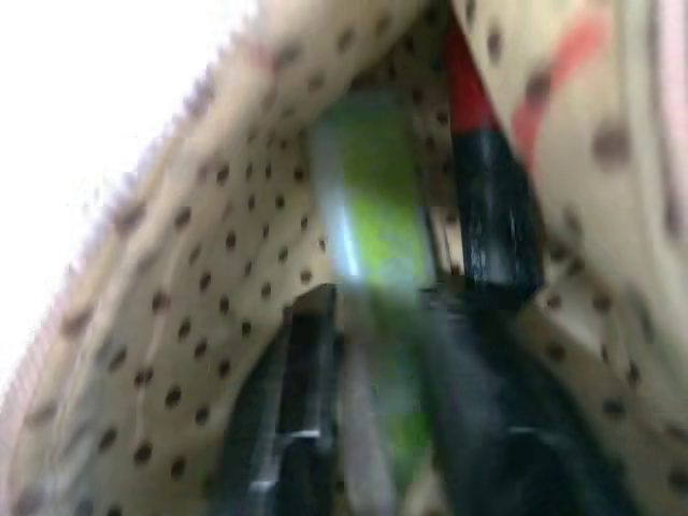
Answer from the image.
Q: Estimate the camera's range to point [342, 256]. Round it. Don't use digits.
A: ten centimetres
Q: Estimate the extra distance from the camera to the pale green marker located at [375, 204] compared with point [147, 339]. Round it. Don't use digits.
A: three centimetres
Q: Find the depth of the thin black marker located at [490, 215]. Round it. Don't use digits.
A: ten centimetres
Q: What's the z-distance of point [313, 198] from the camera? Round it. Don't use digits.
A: eleven centimetres
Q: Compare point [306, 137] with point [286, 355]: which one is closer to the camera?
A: point [286, 355]
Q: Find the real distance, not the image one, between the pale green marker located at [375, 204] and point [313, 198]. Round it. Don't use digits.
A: two centimetres
